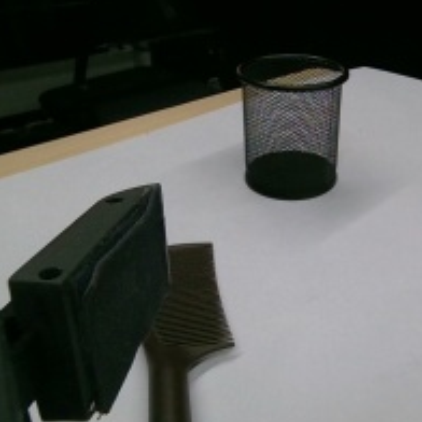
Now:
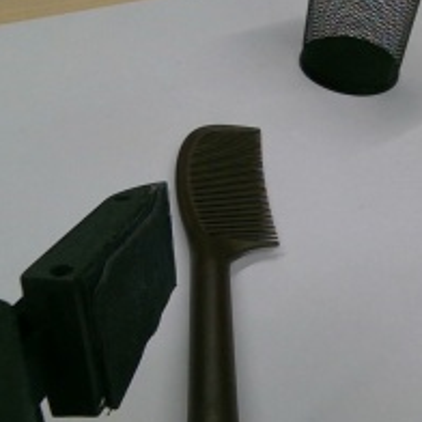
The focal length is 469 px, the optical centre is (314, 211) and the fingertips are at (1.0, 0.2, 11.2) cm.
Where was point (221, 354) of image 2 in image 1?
out of view
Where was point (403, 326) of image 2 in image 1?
[365, 404]
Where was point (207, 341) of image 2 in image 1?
out of view
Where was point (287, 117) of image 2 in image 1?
[237, 228]
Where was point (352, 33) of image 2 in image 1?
[287, 148]
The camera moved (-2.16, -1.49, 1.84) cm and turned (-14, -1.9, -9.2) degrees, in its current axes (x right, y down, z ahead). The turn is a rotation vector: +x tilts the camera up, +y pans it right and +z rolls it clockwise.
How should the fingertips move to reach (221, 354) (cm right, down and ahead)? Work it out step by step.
Match in image 1: out of view, so can't triangulate
Depth: about 18.9 cm
Right of the camera = (x - centre x) * depth / focal length = (221 - 314) * 18.9 / 469 = -3.7 cm
Down from the camera = (y - centre y) * depth / focal length = (354 - 211) * 18.9 / 469 = 5.8 cm
From the fingertips = (right, down, depth) - fingertips = (-3.7, 5.8, 18.9) - (1.0, 0.2, 11.2) = (-4.7, 5.6, 7.7) cm
Is that point where the fingertips would close? no
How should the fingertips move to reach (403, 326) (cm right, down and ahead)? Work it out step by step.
Match in image 1: (365, 404)
Lens distortion: small
Without the rotation = (365, 404) rotated by (14, 1.9, 9.2) degrees = (356, 287)
Parallax in x = 356 - 403 = -47 px
Pixels from centre = 356 - 314 = 42 px
Depth = (focal length * move right - pixels from centre * move ahead) / parallax = (469 * (-2.16) - 42 * 1.84) / (-47) = (-1013.04 - 77.28) / (-47) = -1090.32 / (-47) = 23.2 cm
Right of the camera = (x - centre x) * depth / focal length = (403 - 314) * 23.2 / 469 = 4.4 cm
Down from the camera = (y - centre y) * depth / focal length = (326 - 211) * 23.2 / 469 = 5.7 cm
From the fingertips = (right, down, depth) - fingertips = (4.4, 5.7, 23.2) - (1.0, 0.2, 11.2) = (3.4, 5.5, 12.0) cm
Is that point where the fingertips would close? no
